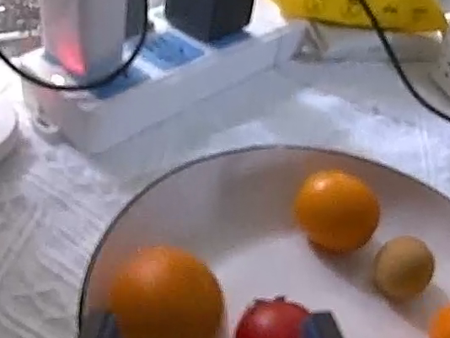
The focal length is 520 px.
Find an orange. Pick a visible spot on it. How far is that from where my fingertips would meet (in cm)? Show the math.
Where the fingertips would meet: pixel (204, 333), depth ≈ 13.1 cm
Orange: pixel (334, 206), depth ≈ 20.7 cm
Forward = object depth - fingertip depth = 20.7 - 13.1 = 7.6 cm
Right of the fingertips ≈ 5.3 cm
Down from the fingertips ≈ -3.2 cm
Distance = √(forward² + right² + down²) = √(7.6² + 5.3² + (-3.2)²) = 9.8 cm
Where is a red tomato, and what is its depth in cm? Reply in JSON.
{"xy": [268, 328], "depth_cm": 15.7}
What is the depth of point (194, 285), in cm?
16.0
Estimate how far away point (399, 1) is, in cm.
32.8
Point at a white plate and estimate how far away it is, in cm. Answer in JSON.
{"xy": [226, 210], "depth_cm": 21.6}
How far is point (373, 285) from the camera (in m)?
0.207
